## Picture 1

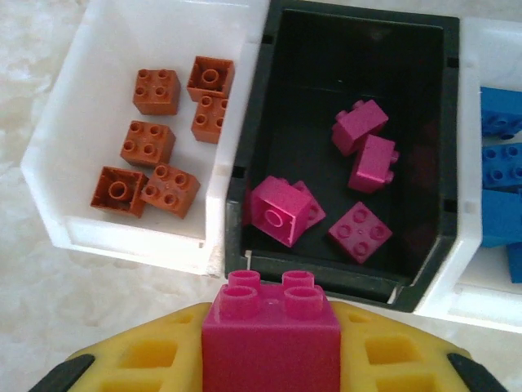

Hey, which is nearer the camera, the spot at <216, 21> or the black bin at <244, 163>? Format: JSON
{"value": "black bin at <244, 163>"}

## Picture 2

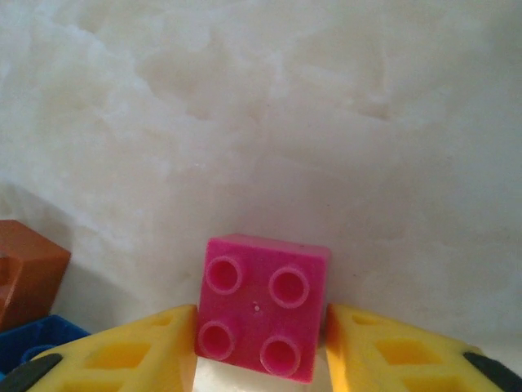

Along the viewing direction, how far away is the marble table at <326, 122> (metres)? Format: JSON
{"value_m": 0.097}

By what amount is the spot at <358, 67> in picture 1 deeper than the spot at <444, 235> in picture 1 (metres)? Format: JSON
{"value_m": 0.078}

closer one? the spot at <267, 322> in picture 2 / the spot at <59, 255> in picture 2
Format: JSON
{"value": "spot at <267, 322> in picture 2"}

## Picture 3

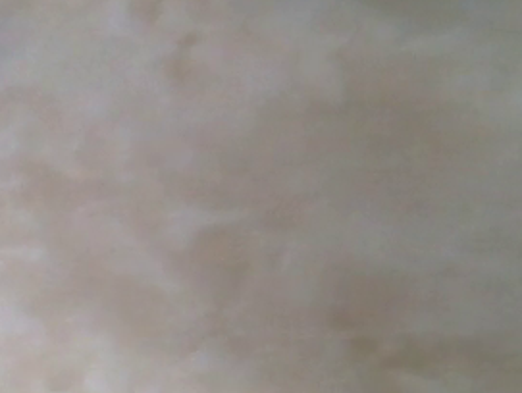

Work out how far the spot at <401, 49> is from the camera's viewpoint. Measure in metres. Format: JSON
{"value_m": 0.254}

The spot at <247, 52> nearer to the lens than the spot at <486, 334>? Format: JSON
{"value": false}

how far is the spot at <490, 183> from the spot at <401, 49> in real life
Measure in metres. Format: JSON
{"value_m": 0.052}

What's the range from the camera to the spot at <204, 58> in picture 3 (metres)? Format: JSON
{"value_m": 0.259}

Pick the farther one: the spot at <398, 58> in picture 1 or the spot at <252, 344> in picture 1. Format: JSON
{"value": "spot at <398, 58> in picture 1"}

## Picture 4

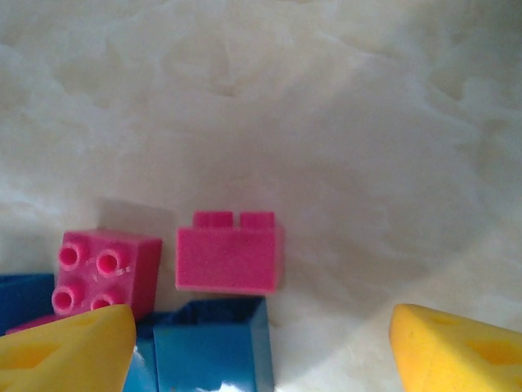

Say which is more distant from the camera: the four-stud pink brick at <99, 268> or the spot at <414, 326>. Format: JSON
{"value": "four-stud pink brick at <99, 268>"}

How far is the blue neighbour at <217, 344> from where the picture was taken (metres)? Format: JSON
{"value_m": 0.099}

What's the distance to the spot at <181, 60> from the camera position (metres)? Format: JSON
{"value_m": 0.138}

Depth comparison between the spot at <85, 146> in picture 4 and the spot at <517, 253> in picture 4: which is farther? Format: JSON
{"value": "spot at <85, 146> in picture 4"}

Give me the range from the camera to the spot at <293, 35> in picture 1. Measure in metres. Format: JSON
{"value_m": 0.220}

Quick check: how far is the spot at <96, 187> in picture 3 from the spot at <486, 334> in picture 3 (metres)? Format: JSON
{"value_m": 0.125}

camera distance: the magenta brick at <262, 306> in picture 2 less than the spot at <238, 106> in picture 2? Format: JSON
{"value": true}

